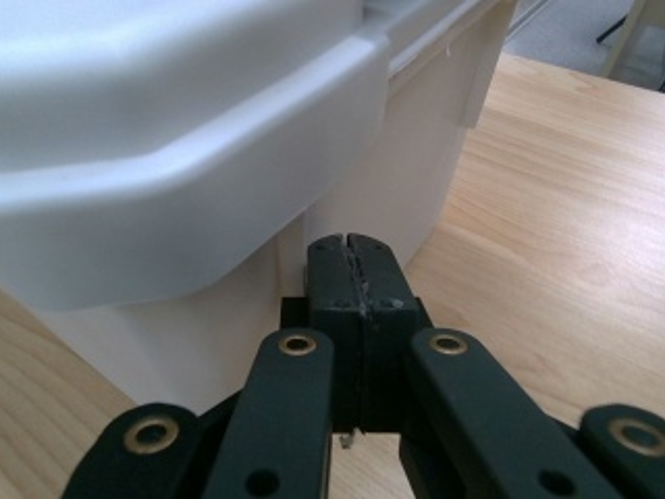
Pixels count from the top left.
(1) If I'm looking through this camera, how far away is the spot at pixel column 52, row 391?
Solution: I'd estimate 6.6 in.
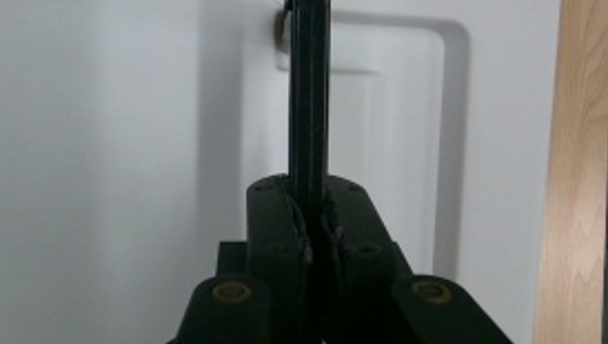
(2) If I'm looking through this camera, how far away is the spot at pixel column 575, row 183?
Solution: I'd estimate 15.0 in.
